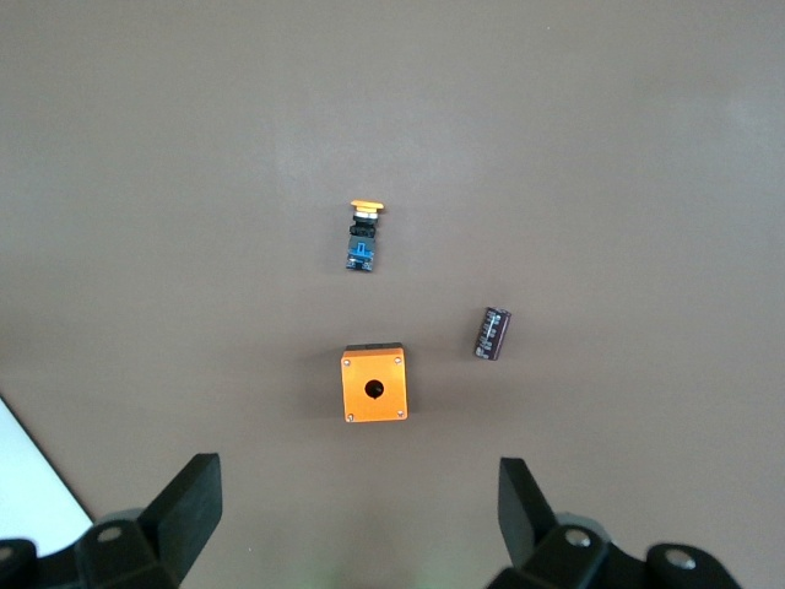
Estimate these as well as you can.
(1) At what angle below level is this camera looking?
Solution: 82°.
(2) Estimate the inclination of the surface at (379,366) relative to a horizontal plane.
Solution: 2°.
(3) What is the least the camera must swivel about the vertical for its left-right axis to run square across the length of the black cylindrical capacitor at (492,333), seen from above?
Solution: 19°.
